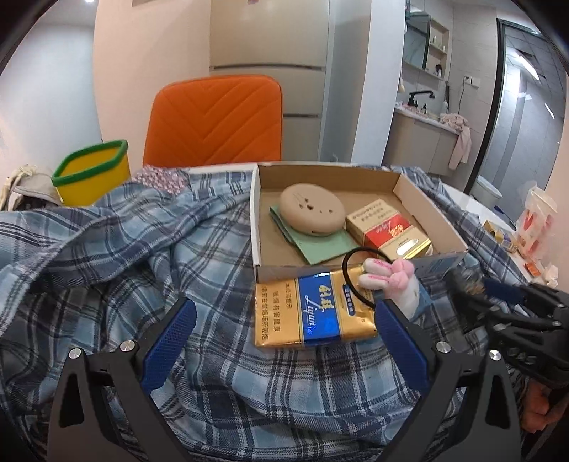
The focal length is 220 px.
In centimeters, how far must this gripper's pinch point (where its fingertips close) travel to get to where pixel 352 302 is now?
5.2

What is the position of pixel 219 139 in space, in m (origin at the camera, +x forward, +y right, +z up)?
(0.433, -0.141, 0.214)

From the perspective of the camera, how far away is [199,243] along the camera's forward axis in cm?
23.3

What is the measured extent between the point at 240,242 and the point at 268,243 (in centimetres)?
3.3

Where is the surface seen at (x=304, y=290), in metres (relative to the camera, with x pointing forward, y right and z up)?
(0.157, 0.015, -0.039)

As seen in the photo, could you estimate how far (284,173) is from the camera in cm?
30.5

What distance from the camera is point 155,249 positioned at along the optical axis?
0.598 ft

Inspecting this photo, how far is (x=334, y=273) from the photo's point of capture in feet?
0.525

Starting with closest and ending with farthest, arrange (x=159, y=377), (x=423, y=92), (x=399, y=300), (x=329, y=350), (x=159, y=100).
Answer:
(x=159, y=377), (x=399, y=300), (x=329, y=350), (x=159, y=100), (x=423, y=92)

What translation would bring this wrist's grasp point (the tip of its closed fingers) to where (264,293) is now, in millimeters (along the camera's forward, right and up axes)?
(32, -14, -8)

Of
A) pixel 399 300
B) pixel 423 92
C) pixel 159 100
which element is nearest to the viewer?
pixel 399 300

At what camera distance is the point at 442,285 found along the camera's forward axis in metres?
0.194

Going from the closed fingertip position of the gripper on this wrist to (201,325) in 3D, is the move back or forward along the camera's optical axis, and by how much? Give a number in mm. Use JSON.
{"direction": "forward", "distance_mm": 20}

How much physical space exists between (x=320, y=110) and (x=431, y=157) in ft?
3.226

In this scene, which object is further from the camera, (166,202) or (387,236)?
(166,202)

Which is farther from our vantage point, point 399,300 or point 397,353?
point 399,300

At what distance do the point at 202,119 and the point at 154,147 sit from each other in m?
0.153

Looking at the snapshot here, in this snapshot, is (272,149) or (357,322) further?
(272,149)

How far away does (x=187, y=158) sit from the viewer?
46.1 cm

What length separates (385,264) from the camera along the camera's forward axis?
0.469ft

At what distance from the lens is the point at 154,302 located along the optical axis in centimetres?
15.8

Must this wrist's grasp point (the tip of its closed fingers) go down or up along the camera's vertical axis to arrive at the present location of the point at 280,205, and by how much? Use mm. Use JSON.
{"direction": "up", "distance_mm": 70}

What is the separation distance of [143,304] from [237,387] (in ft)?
0.346

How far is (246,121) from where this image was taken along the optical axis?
0.403m

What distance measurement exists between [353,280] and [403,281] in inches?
1.45

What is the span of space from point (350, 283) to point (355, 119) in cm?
121.5

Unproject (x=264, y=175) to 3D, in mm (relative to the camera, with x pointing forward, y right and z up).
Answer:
(302, -27, 87)
